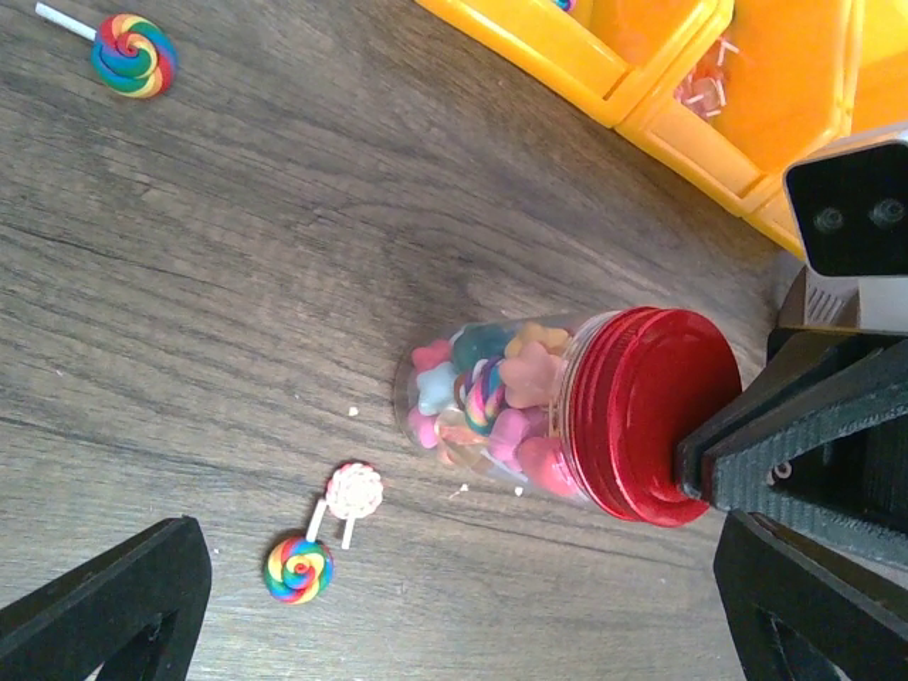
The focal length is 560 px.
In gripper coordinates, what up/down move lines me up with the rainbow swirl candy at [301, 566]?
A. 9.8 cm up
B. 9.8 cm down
B.
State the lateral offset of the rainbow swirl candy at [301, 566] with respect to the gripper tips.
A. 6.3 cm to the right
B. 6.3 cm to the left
B.
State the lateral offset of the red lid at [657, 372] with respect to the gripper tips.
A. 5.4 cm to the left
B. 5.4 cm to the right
B.
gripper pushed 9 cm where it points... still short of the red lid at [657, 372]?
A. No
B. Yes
A.
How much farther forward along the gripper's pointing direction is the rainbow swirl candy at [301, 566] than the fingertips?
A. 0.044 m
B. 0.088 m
B.
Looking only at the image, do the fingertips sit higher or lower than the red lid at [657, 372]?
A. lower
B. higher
A.
